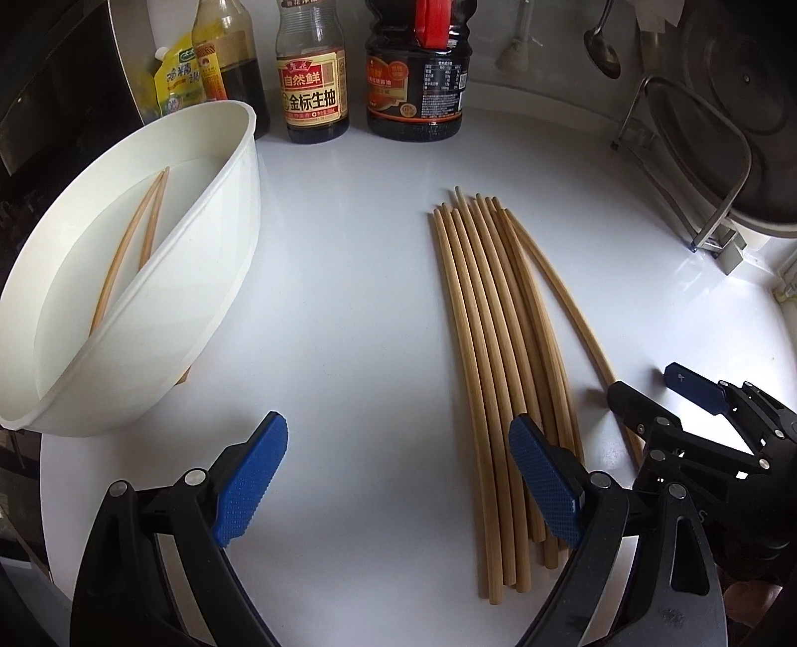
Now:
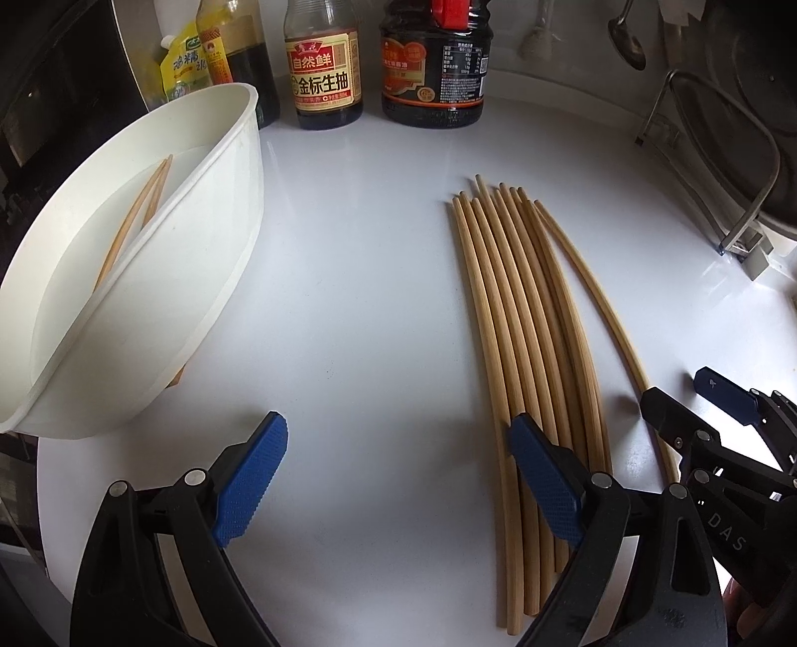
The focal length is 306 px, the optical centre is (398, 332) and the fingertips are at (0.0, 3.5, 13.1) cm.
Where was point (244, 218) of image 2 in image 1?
[246, 231]
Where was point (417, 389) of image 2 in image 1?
[403, 387]
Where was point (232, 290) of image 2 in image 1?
[234, 296]
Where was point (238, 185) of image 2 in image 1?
[241, 201]
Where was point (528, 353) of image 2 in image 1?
[501, 352]
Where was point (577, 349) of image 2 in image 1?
[546, 347]
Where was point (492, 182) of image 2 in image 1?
[469, 193]
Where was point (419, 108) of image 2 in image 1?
[402, 123]
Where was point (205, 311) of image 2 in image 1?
[212, 315]
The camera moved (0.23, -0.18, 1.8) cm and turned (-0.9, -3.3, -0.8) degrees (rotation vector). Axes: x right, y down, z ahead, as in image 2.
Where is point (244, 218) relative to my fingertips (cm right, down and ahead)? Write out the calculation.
Same point in image 1: (246, 231)
Lens distortion: large, but it has little effect on this depth
With the camera's turn undone = (246, 231) rotated by (0.9, 3.3, 0.8) degrees = (268, 226)
Parallax in x = 268 - 244 = 24 px
Pixels from centre = 268 - 398 = -130 px
Depth = (focal length * move right - pixels from centre * move ahead) / parallax = (306 * 0.23 - (-130) * 1.8) / 24 = (70.38 - (-234)) / 24 = 304.38 / 24 = 12.7 cm
Right of the camera ≈ -7.5 cm
Down from the camera ≈ -5.5 cm
Offset = (right, down, depth) - fingertips = (-7.5, -5.5, 12.7) - (0.0, 3.5, 13.1) = (-7.5, -9.0, -0.4) cm
Between the fingers? no
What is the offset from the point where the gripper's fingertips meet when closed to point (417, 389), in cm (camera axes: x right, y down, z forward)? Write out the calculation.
Same point in image 1: (403, 387)
Lens distortion: small
With the camera's turn undone = (403, 387) rotated by (0.9, 3.3, 0.8) degrees = (420, 382)
Parallax in y = 382 - 389 = -7 px, too small to triangulate
Estimated depth ≈ 13.1 cm
Right of the camera = (x - centre x) * depth / focal length = (417 - 398) * 13.1 / 306 = 0.8 cm
Down from the camera = (y - centre y) * depth / focal length = (389 - 332) * 13.1 / 306 = 2.4 cm
Offset = (right, down, depth) - fingertips = (0.8, 2.4, 13.1) - (0.0, 3.5, 13.1) = (0.8, -1.1, 0.0) cm
Between the fingers? yes
